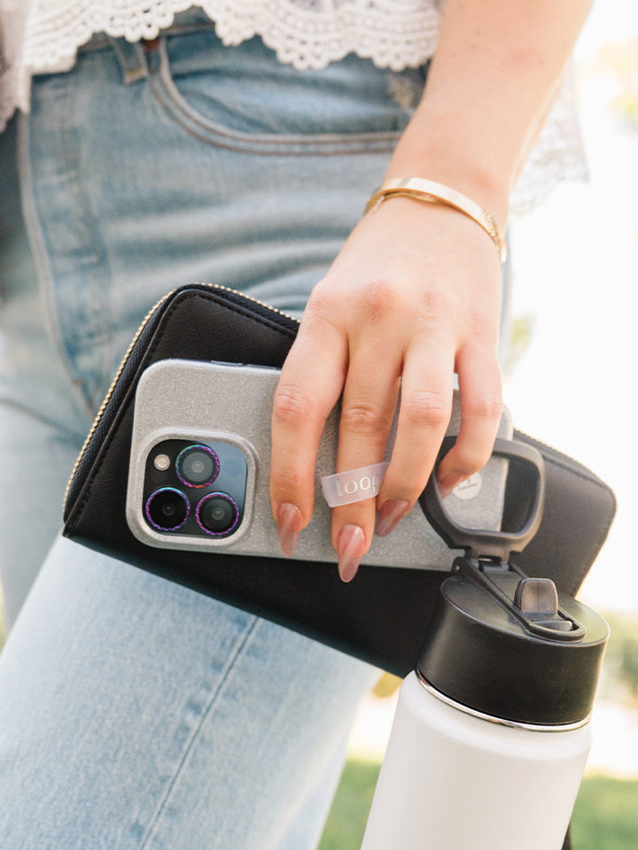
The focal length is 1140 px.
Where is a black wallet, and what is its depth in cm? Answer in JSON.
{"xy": [285, 581], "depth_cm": 47.0}
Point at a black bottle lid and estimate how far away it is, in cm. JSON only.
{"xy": [509, 622], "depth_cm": 37.8}
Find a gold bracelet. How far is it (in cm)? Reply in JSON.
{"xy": [440, 197], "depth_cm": 45.6}
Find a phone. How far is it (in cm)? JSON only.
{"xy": [235, 463], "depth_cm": 45.4}
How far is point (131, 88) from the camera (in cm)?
53.5
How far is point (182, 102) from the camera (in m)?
0.53
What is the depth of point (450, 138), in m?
0.47
